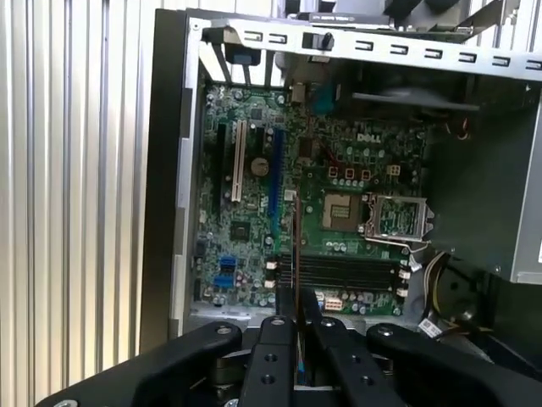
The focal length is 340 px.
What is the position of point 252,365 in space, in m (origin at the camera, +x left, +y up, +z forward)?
(0.005, -0.039, 0.083)

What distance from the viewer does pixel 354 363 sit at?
84 millimetres

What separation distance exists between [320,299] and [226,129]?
0.710 ft

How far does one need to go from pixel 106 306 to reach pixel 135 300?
3.5 cm

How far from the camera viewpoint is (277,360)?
0.086 metres

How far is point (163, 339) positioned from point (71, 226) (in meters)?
0.232

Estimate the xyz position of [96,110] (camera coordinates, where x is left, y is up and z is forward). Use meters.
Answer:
(0.193, 0.107, 0.367)

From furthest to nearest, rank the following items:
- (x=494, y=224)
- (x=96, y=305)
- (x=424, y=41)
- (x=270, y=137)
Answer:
(x=96, y=305)
(x=270, y=137)
(x=494, y=224)
(x=424, y=41)

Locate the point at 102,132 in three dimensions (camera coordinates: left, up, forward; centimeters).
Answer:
(18.8, 8.3, 37.0)

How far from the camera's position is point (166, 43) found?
0.202 metres

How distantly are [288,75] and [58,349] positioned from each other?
41.3 centimetres

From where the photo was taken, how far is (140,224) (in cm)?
38.3

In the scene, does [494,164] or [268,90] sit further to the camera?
[268,90]

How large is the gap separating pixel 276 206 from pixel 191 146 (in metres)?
0.169

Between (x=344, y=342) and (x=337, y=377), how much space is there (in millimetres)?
17

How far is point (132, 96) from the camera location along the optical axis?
36.6cm

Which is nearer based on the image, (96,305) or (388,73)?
(388,73)

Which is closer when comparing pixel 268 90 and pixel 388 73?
pixel 388 73

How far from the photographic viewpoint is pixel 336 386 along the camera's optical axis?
8.1cm

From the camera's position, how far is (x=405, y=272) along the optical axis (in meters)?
0.371

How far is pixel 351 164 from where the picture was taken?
372 millimetres

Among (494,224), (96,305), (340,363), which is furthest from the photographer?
(96,305)

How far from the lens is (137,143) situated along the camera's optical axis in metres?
0.372
